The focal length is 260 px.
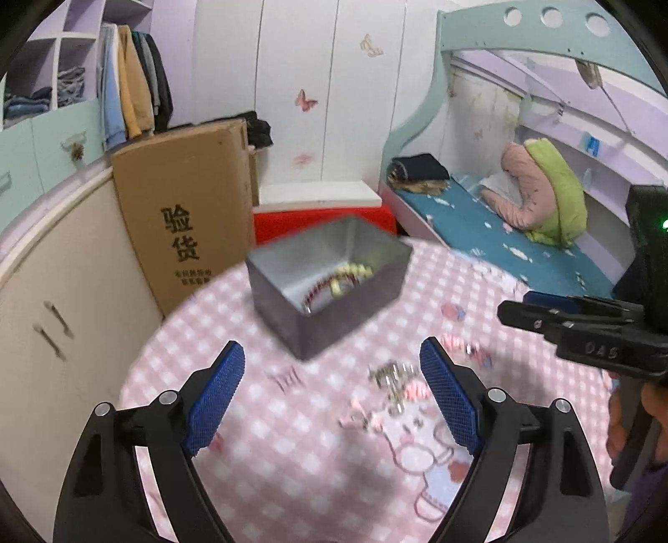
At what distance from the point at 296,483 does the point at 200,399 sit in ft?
0.431

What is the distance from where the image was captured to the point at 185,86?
0.885 m

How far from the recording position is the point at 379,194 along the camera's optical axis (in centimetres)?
159.6

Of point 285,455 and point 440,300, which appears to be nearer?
point 285,455

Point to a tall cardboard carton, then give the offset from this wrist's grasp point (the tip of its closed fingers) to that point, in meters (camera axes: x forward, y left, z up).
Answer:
(183, 209), offset (0.587, 0.471, 0.258)

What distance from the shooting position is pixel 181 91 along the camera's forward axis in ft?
2.930

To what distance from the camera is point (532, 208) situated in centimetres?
102.9

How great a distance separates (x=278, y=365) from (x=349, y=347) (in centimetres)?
6.9

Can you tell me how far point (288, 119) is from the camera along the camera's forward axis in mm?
1216

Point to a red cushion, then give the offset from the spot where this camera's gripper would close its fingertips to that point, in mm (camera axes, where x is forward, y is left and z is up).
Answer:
[292,222], offset (1101, 179, 308)

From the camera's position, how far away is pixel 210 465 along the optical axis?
141 millimetres

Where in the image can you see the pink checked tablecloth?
[292,460]

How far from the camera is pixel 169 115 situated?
2.999 ft

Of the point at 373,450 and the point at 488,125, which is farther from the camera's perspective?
the point at 488,125

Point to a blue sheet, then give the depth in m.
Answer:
(500,234), 1.091 m

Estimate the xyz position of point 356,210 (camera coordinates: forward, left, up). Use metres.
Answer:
(1.286, -0.136, 0.344)

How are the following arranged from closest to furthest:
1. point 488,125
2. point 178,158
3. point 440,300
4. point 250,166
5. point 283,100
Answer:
point 440,300 < point 178,158 < point 250,166 < point 283,100 < point 488,125

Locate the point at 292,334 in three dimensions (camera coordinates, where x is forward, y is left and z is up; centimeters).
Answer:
(20.9, 3.0, -4.7)

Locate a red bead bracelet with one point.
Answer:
(324,292)

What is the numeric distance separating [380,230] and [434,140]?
5.128 ft

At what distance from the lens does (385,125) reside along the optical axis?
1.330 metres

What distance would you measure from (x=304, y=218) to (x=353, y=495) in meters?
1.196
